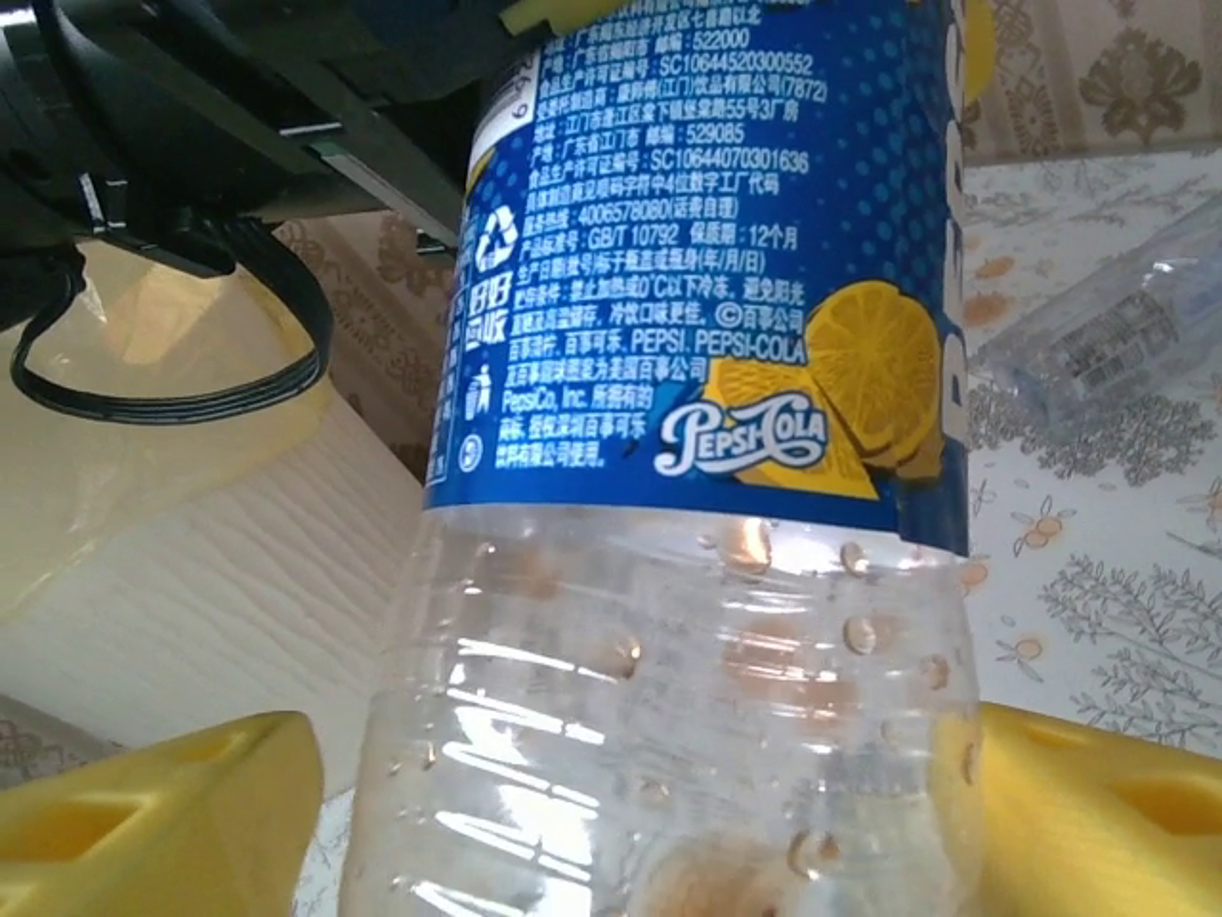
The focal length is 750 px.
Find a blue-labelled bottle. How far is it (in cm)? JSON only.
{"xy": [680, 679], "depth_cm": 7.0}
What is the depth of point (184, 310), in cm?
33.8
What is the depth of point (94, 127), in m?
0.107
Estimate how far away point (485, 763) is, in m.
0.072
